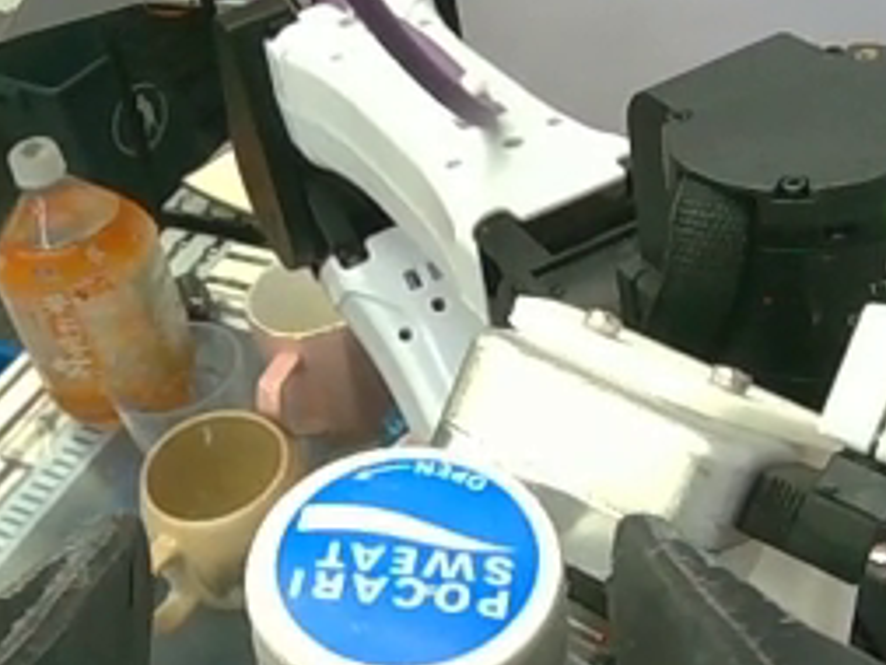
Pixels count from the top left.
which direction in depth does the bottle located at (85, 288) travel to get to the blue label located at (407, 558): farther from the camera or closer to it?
closer

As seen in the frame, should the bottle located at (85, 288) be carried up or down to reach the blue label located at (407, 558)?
down

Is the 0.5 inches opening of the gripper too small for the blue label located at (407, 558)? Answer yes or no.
yes

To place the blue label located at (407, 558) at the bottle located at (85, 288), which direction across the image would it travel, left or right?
left

